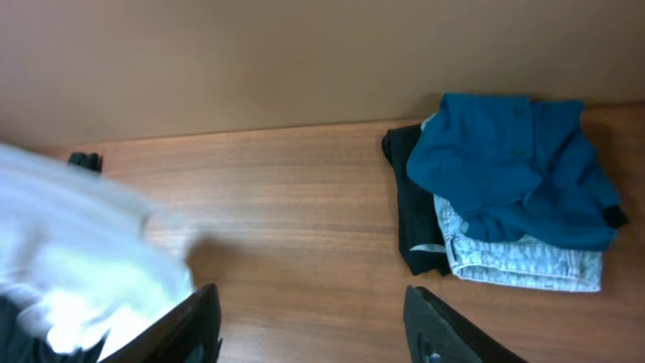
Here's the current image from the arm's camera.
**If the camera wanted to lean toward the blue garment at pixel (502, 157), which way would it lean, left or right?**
right

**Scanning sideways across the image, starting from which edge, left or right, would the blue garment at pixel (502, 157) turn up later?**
left

